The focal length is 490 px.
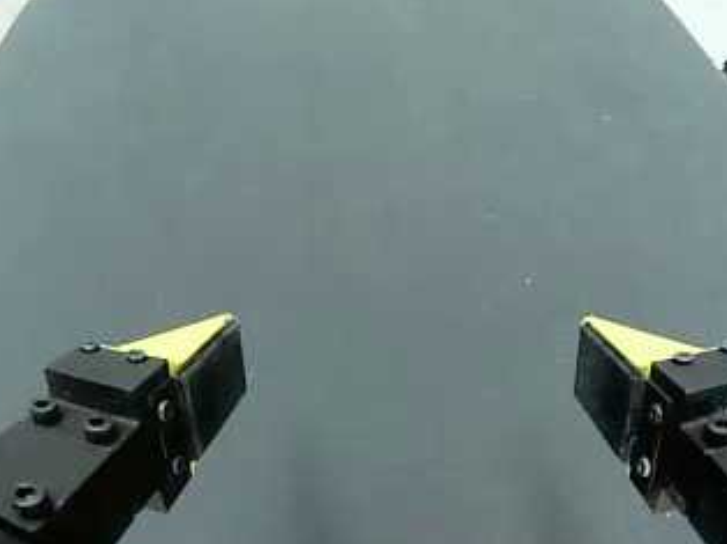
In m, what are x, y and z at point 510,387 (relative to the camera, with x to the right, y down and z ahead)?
(0.070, 0.059, 0.231)

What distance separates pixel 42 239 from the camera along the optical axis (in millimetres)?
292

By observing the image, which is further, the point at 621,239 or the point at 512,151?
the point at 512,151

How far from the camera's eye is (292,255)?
273 mm

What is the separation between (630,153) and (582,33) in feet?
0.413

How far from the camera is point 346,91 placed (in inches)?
12.71

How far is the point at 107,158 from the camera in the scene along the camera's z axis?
0.317 meters

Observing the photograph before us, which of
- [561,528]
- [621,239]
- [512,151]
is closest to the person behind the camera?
[561,528]

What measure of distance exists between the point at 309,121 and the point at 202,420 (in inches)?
9.86

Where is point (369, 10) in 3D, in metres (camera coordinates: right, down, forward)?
(0.002, -0.213, 0.362)

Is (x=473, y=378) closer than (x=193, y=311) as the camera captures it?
Yes

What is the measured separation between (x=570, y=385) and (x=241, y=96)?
28.5 cm

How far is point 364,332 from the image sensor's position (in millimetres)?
251

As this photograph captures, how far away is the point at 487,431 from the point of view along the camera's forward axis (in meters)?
0.224

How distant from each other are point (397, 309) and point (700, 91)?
288 millimetres

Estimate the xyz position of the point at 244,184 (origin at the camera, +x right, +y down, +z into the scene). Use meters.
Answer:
(-0.075, -0.053, 0.297)

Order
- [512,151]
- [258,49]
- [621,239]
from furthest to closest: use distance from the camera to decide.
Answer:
[258,49] > [512,151] > [621,239]

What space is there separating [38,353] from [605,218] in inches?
13.98

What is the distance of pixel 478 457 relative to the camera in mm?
219

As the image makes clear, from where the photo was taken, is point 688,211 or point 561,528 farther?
point 688,211

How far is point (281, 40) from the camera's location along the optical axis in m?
0.353

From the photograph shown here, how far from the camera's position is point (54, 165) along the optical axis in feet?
1.049

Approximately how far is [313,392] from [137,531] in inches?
4.97
